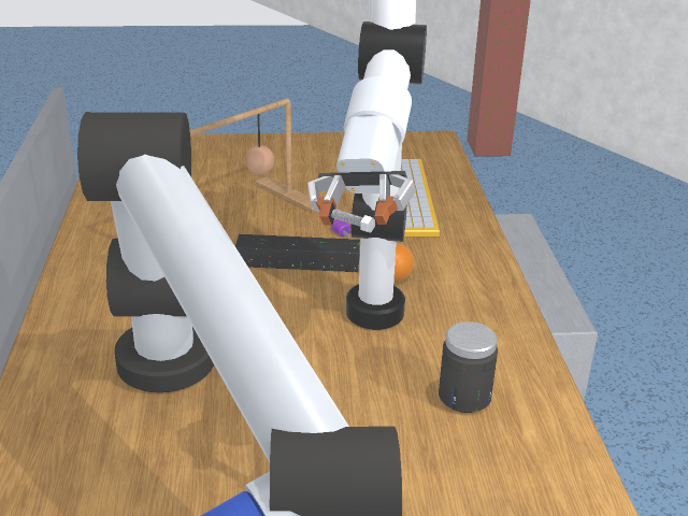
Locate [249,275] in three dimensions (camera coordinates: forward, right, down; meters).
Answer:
(0.912, -0.096, 0.018)

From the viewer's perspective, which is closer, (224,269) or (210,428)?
(224,269)

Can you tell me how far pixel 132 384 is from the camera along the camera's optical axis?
1.20m

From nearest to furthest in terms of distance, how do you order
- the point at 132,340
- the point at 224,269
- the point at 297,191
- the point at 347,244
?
1. the point at 224,269
2. the point at 132,340
3. the point at 347,244
4. the point at 297,191

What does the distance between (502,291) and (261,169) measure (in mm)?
479

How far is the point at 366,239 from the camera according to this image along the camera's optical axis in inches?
50.33

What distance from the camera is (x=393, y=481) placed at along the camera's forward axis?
0.76m

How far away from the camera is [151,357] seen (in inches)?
47.20

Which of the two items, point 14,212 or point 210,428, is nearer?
point 210,428

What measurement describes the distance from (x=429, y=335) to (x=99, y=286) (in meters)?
0.53

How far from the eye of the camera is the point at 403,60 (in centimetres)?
101.4

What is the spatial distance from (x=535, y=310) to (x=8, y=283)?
2.788 feet

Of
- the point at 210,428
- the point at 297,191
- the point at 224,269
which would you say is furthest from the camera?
the point at 297,191

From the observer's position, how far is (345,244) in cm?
147.4

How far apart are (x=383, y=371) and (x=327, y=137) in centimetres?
82.3

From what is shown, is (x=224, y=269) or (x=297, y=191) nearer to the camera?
(x=224, y=269)

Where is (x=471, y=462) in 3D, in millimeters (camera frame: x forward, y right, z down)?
(1096, 156, 251)

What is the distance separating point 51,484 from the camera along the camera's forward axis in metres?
1.05

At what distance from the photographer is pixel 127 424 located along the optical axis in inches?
44.95

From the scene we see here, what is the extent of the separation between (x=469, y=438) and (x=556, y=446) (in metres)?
0.11

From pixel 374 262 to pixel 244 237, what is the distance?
11.50 inches

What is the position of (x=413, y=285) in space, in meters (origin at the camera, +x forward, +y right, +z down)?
(1.440, 0.112, 0.044)

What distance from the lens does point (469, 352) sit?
44.17 inches
